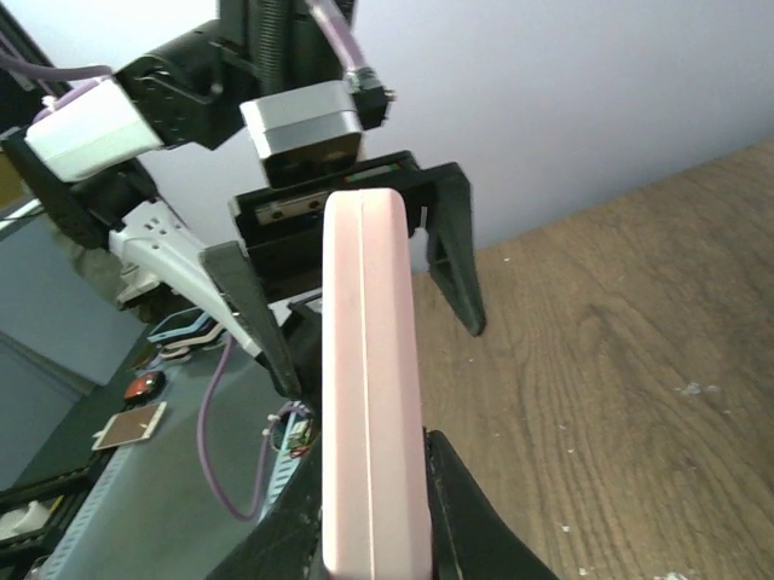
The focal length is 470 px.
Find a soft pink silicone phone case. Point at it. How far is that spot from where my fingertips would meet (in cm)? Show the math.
Where the fingertips would meet: at (392, 460), depth: about 9.5 cm
Soft pink silicone phone case: at (377, 528), depth: about 5.2 cm
Ahead = object depth - fingertip depth = 5.2 - 9.5 = -4.3 cm
Right of the fingertips: about -0.2 cm
Down from the fingertips: about -0.8 cm
Total distance = sqrt(ahead^2 + right^2 + down^2) = sqrt((-4.3)^2 + (-0.2)^2 + (-0.8)^2) = 4.4 cm
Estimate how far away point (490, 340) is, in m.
0.574
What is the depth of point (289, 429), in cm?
61.6
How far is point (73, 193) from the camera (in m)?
0.437
